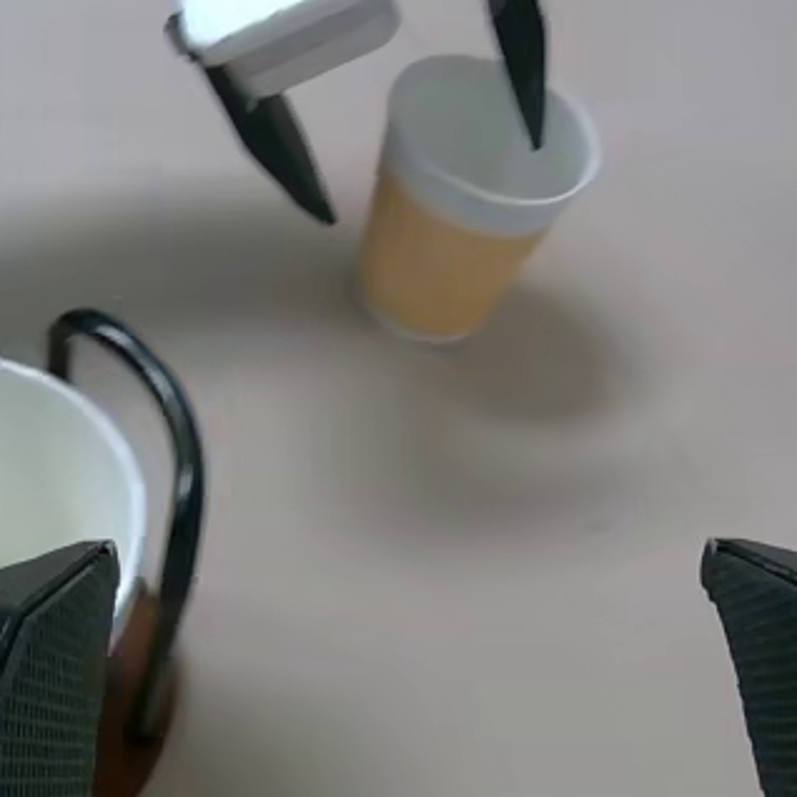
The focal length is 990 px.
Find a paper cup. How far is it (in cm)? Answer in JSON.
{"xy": [469, 199], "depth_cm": 31.4}
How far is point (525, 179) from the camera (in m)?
0.345
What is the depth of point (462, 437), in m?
0.368
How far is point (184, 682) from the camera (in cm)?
29.2
